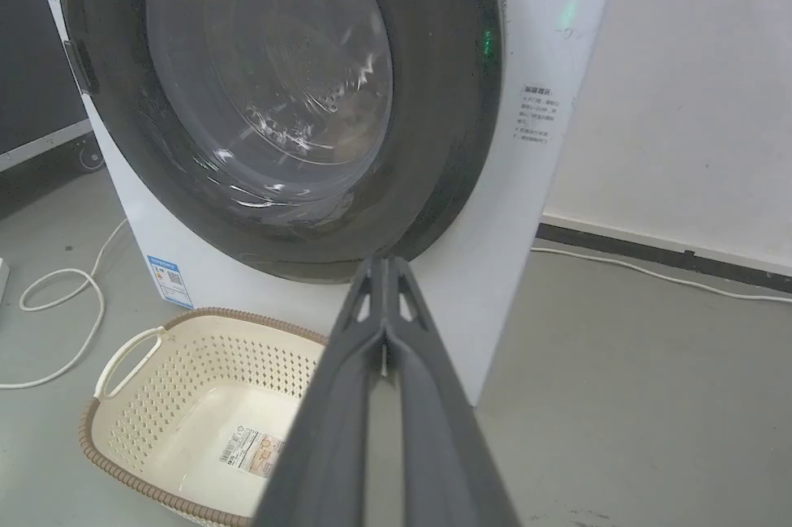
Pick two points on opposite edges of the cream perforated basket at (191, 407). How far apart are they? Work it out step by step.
Real size ≈ 25.1 cm
Edges: (153, 499), (233, 310)
Size in the image = √((233 - 153)² + (499 - 310)²) = 205 px
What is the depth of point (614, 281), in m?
0.881
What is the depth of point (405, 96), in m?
0.337
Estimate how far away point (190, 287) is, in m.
0.706
